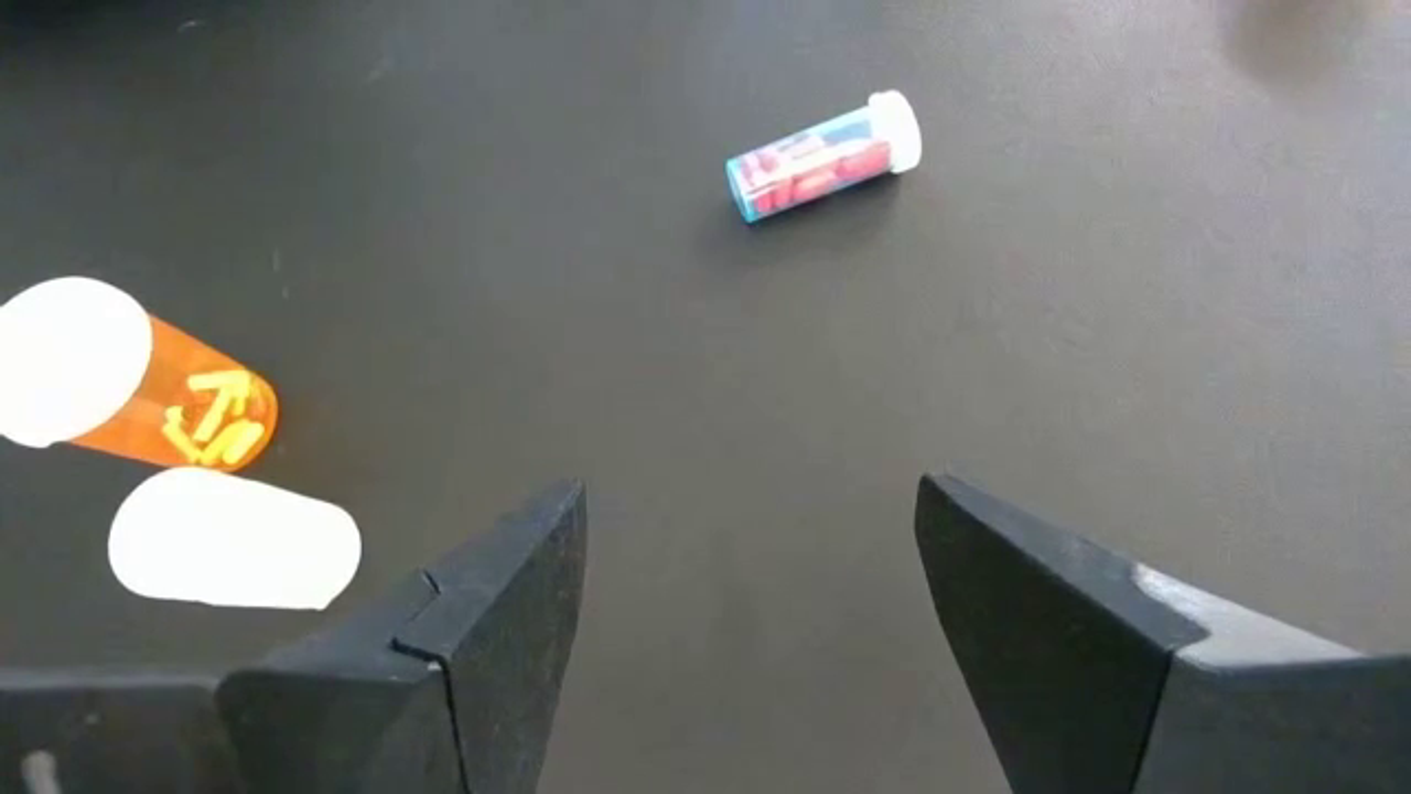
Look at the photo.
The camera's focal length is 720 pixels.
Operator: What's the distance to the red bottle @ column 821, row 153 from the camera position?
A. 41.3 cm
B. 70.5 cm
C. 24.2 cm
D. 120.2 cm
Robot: C.
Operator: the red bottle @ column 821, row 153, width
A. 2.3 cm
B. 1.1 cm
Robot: A.
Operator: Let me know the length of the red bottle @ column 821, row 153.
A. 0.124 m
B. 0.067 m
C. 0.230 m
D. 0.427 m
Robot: B.
